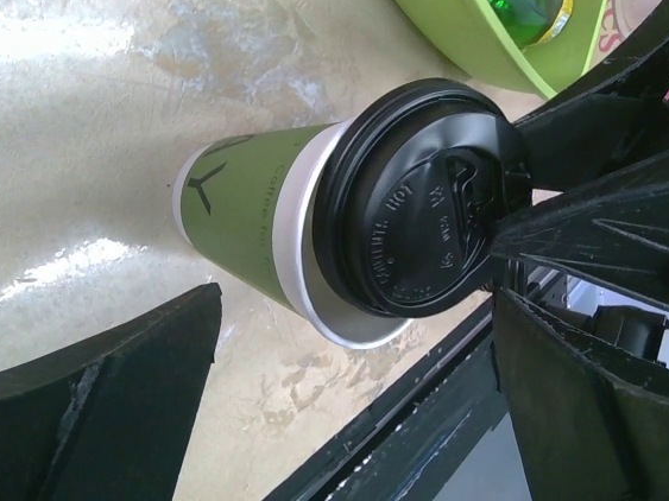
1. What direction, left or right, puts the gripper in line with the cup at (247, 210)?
left
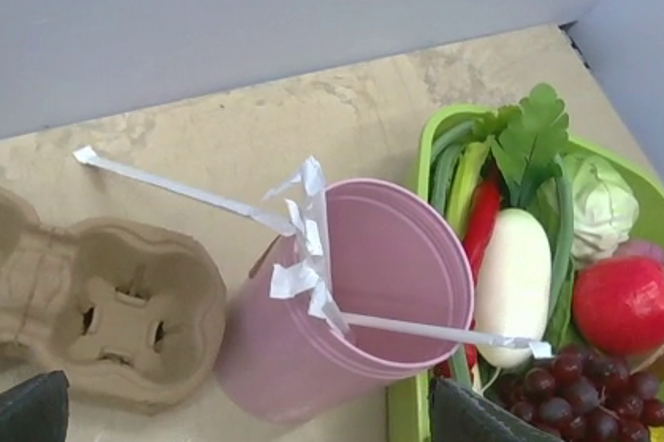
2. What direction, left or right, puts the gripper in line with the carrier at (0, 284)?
left
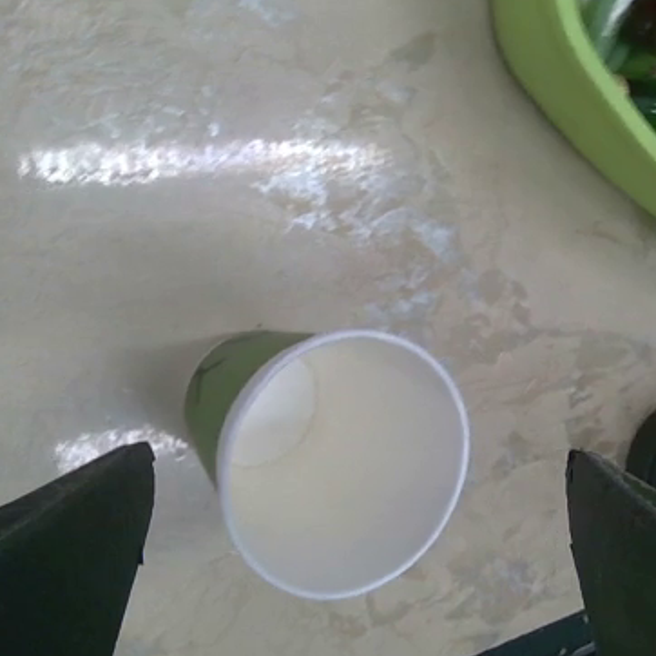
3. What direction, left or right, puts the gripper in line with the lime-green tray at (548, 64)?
right
